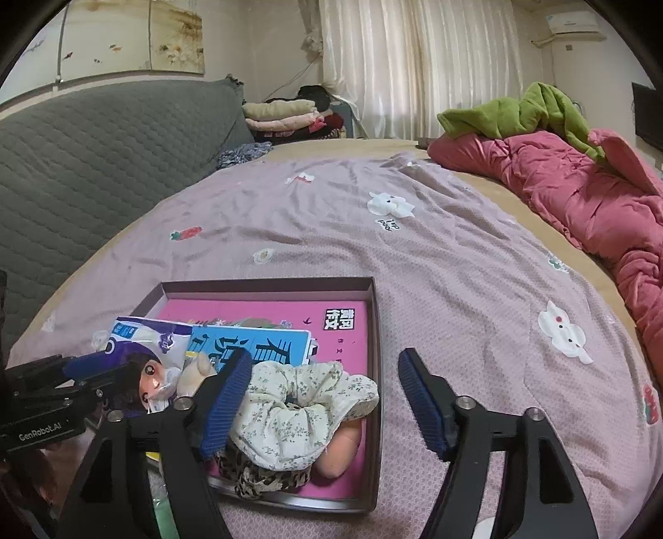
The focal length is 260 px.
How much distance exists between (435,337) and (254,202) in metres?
0.489

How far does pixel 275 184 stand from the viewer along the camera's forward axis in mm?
652

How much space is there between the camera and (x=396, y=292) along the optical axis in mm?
287

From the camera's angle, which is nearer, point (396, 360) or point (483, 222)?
point (396, 360)

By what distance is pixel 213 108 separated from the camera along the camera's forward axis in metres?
1.085

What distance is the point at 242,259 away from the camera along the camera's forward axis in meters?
0.384

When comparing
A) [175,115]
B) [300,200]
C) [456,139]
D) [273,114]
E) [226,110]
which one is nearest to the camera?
[300,200]

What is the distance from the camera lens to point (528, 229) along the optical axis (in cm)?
41.6

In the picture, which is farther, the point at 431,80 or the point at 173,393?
the point at 431,80

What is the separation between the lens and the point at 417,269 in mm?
313

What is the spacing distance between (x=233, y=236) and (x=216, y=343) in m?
0.248

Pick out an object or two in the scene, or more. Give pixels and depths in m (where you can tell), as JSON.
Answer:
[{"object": "floral scrunchie", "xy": [298, 411]}, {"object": "grey quilted headboard", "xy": [104, 166]}, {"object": "blue booklet", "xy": [257, 344], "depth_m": 0.249}]

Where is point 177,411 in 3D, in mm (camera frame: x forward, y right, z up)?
(65, -48, -41)

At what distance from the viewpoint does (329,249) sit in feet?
1.209

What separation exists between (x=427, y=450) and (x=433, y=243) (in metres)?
0.298

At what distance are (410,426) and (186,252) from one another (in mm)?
447

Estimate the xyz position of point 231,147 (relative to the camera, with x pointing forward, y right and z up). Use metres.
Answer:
(1.286, -0.563, 0.806)

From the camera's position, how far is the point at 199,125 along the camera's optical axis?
0.984 metres
